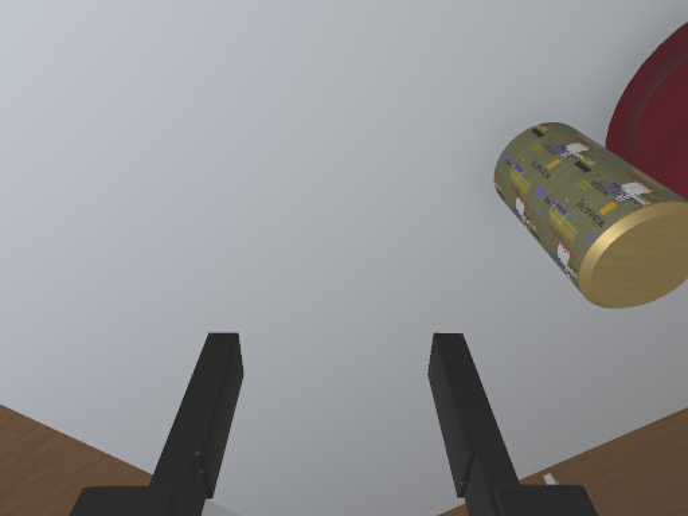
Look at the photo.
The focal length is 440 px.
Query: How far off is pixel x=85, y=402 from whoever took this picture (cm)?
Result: 41.4 cm
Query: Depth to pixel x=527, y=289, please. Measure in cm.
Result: 39.2 cm
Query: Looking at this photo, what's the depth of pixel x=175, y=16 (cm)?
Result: 24.4 cm
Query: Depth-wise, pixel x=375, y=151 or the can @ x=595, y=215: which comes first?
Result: the can @ x=595, y=215
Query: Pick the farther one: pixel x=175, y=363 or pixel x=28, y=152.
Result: pixel x=175, y=363
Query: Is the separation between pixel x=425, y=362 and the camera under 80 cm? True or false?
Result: true
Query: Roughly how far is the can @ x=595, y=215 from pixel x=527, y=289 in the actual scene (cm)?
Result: 18.1 cm
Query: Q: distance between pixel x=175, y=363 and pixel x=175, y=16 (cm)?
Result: 28.0 cm
